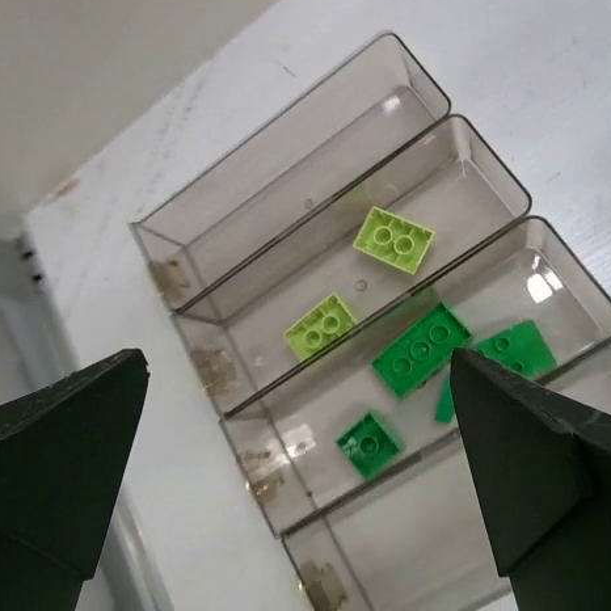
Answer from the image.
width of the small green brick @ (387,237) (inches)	1.3
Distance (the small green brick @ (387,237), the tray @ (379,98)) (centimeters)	11.6
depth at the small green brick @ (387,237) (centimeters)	35.5
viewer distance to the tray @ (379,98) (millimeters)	391
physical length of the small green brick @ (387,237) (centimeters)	4.6
